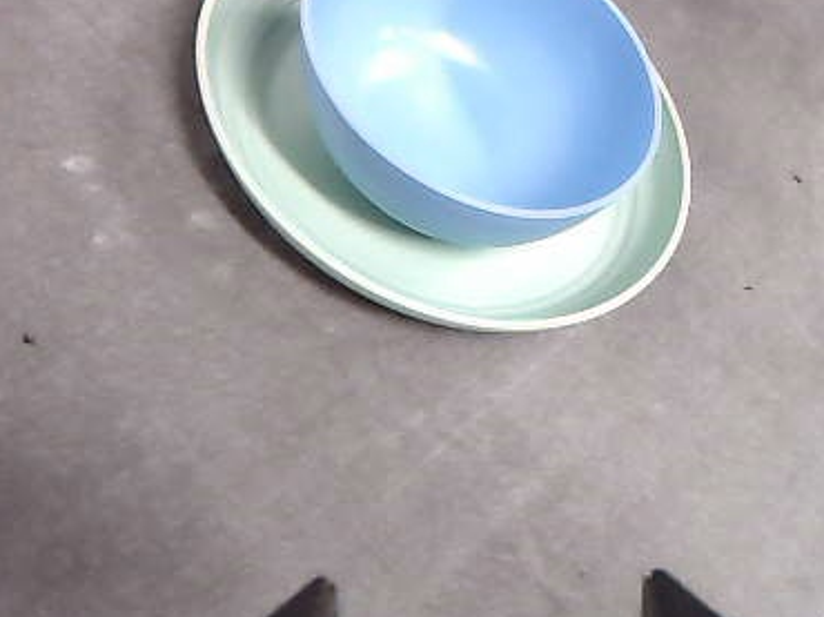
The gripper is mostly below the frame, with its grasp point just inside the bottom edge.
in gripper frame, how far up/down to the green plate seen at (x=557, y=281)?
4.0 centimeters down
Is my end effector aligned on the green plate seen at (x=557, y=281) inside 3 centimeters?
No
